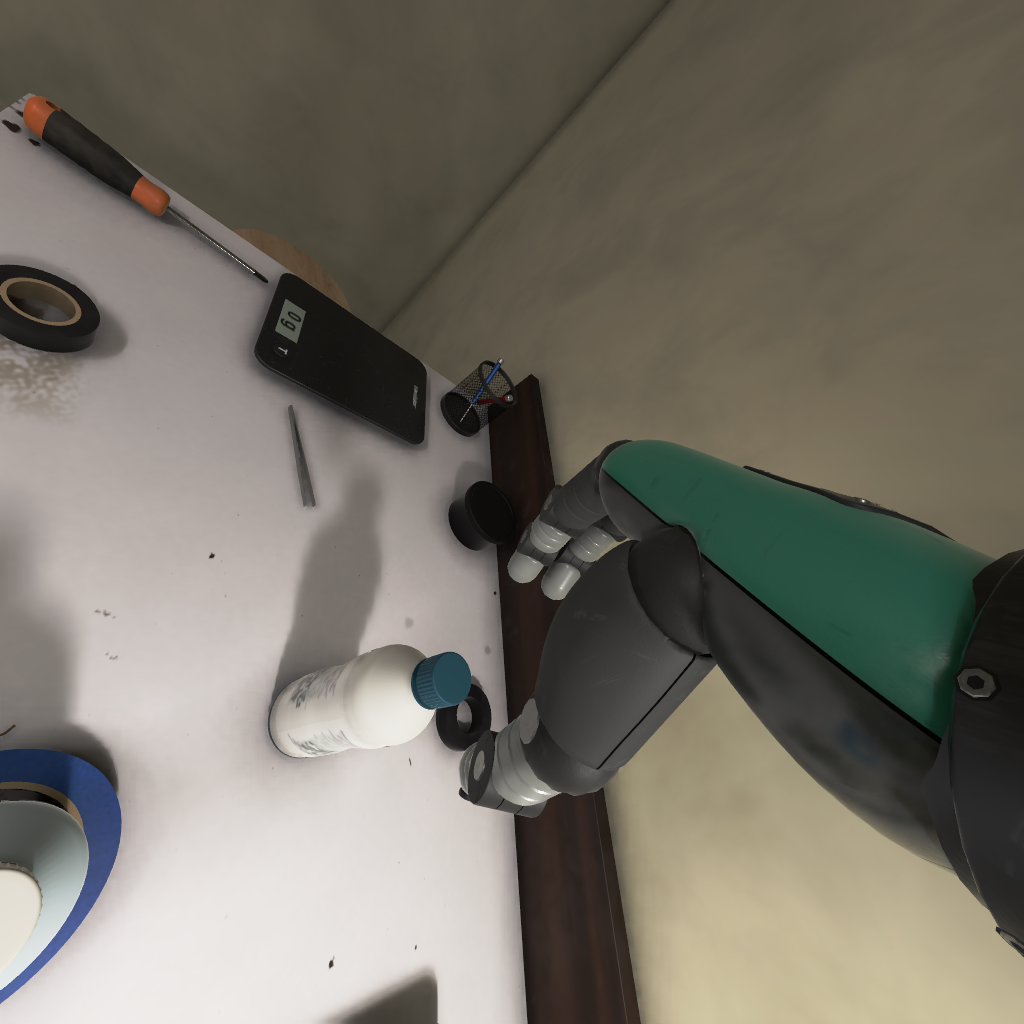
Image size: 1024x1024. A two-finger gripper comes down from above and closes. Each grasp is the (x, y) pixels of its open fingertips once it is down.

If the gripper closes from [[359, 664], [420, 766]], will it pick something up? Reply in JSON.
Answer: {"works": false, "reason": "slips"}

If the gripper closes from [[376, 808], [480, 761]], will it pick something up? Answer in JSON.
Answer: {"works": false, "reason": "misses"}

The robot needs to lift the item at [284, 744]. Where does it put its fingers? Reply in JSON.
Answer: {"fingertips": [[421, 629], [421, 751]]}

